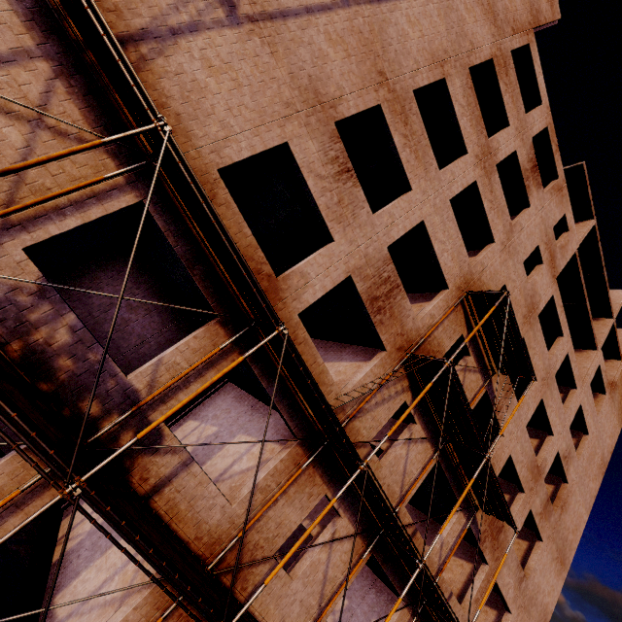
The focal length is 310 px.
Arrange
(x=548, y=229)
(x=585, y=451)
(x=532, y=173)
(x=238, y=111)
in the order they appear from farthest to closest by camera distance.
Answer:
(x=585, y=451) > (x=548, y=229) > (x=532, y=173) > (x=238, y=111)

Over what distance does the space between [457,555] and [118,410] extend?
680 inches

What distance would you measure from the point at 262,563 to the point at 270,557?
0.31 m

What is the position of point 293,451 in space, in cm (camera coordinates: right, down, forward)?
(-48, 378, 838)

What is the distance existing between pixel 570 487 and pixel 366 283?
2019 centimetres

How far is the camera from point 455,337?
12289 mm

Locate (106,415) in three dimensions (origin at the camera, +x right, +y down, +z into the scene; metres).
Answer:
(-4.01, 2.05, 6.10)

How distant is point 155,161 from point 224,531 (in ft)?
27.5

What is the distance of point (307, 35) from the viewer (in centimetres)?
846

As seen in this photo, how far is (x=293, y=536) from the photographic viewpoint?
1766 centimetres

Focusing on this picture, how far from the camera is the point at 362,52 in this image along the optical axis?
31.3ft

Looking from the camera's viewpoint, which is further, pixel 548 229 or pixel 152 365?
pixel 548 229

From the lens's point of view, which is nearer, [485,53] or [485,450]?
[485,450]

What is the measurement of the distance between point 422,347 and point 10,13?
12612mm

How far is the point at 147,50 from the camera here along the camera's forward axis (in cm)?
640

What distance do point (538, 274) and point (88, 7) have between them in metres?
19.2

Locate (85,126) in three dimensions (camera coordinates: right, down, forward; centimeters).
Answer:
(-426, -347, 586)

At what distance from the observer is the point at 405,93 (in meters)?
10.6

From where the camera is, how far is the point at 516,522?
1520 centimetres

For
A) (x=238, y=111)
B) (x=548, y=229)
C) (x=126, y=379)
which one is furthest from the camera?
(x=548, y=229)

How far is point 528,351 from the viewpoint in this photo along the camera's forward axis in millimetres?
15656

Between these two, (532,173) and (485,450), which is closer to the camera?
(485,450)

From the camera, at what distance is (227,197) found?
7.34m
